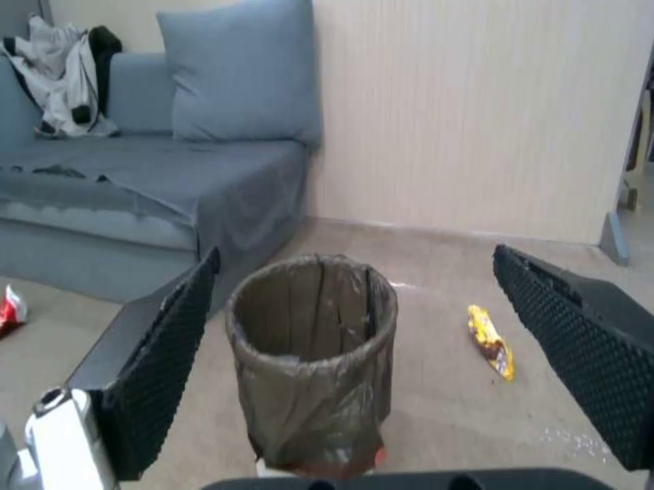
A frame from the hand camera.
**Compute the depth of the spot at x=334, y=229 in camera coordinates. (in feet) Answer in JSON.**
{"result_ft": 5.0}

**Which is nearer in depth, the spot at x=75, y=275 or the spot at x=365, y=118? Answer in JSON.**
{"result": "spot at x=75, y=275"}

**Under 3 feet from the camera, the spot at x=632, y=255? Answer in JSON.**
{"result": false}

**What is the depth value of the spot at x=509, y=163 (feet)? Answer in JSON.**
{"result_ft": 4.4}

